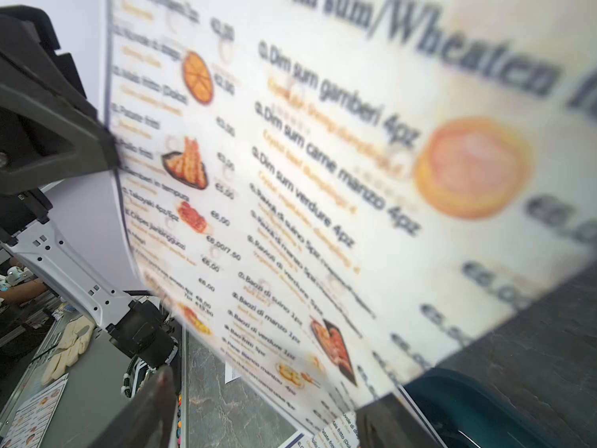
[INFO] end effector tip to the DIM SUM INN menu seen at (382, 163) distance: 8.0 cm.
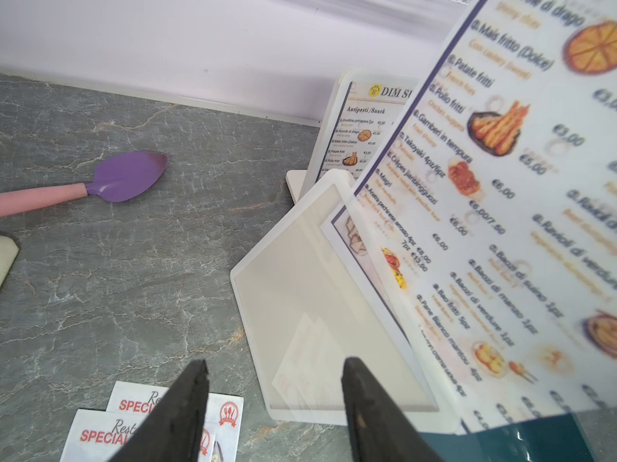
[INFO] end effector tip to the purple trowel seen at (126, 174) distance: 37.0 cm.
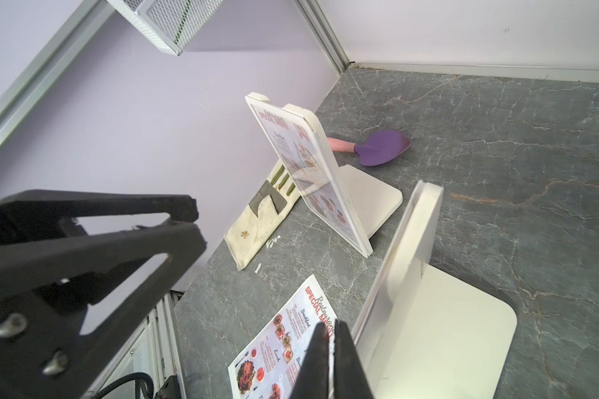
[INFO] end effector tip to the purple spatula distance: 37.0 cm.
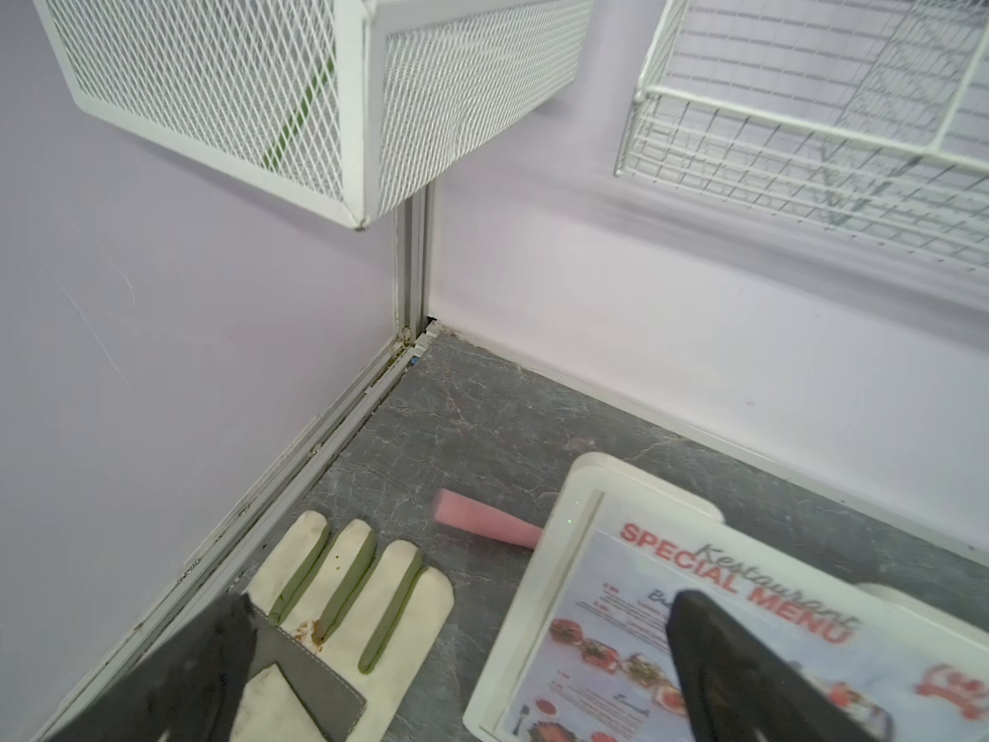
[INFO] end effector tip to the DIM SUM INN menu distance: 18.8 cm.
